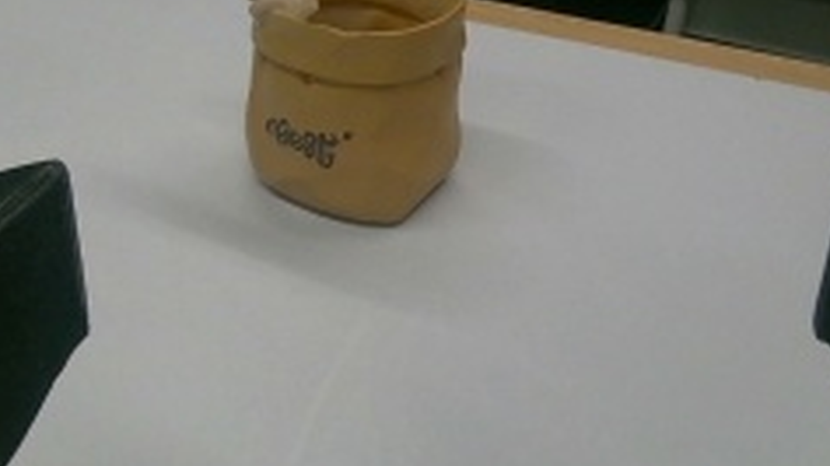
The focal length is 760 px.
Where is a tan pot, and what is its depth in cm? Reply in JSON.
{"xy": [355, 78], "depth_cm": 25.1}
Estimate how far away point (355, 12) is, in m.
0.310
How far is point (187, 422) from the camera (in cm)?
20.8
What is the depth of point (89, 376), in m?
0.222
